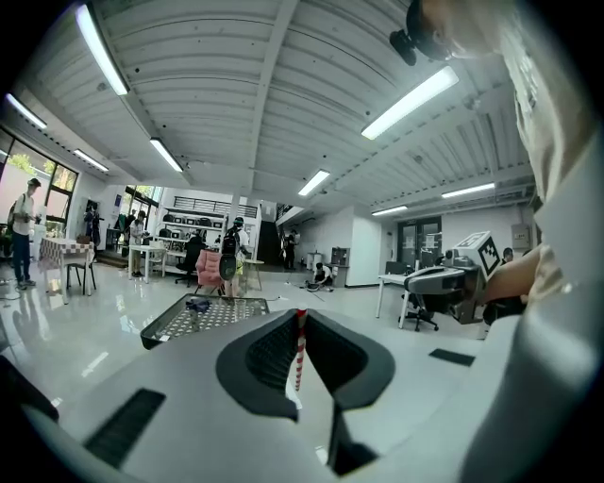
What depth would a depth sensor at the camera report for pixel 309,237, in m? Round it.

6.3

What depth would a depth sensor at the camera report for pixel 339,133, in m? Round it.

1.8

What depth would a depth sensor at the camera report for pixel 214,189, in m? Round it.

3.7

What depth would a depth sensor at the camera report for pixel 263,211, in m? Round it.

6.0

